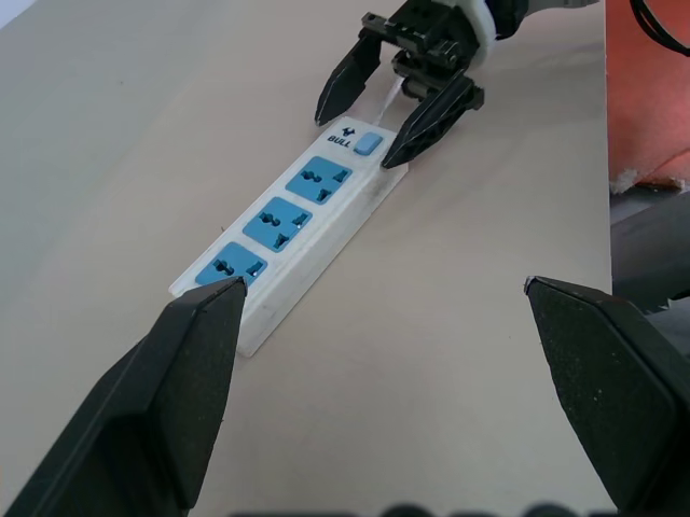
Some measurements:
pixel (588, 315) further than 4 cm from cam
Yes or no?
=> yes
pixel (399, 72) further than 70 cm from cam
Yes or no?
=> no
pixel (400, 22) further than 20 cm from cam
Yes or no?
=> yes
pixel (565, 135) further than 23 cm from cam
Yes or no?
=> yes
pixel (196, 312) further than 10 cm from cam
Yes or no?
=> no
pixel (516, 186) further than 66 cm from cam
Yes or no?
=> no
